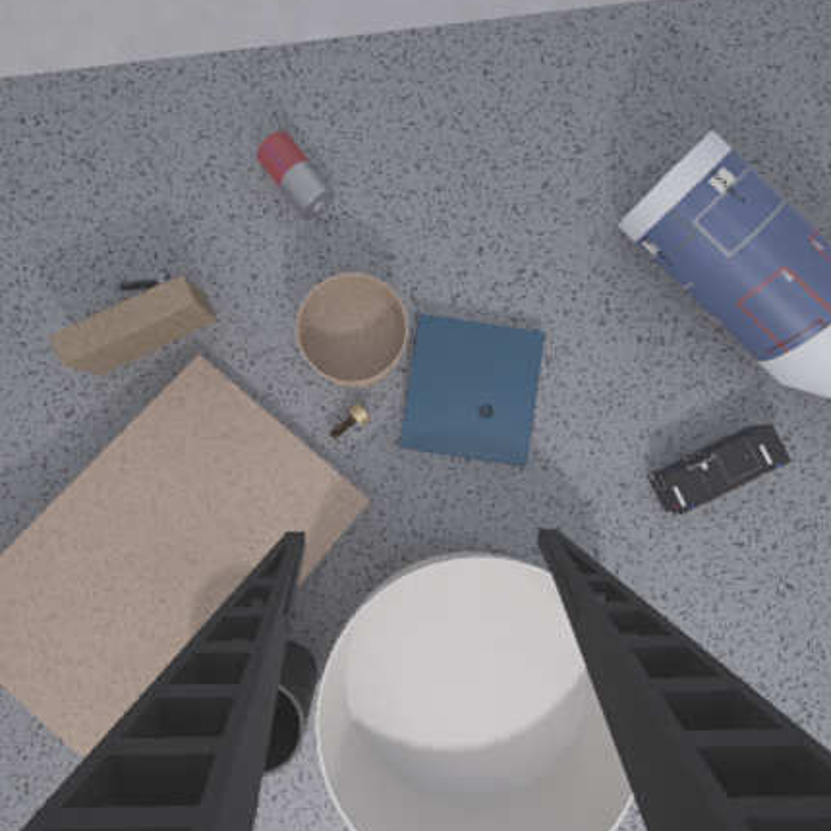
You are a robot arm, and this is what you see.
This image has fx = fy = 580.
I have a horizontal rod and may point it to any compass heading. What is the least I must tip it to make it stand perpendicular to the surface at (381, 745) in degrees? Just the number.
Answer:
89
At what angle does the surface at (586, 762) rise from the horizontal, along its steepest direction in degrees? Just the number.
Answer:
79
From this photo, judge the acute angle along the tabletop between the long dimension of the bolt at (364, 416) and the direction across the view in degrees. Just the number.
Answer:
40
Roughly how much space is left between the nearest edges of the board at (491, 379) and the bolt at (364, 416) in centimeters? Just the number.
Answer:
2
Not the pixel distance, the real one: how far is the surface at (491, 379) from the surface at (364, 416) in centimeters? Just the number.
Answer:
8
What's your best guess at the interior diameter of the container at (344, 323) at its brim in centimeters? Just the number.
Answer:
6
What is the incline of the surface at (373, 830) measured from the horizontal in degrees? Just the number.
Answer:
87
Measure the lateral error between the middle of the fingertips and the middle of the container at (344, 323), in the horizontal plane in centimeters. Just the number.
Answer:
11
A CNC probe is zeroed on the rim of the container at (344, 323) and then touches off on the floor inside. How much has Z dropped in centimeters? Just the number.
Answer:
3
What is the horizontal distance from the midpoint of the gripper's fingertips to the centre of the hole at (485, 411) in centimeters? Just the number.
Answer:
7
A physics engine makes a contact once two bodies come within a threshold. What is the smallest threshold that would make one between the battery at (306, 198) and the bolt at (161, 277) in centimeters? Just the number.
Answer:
9
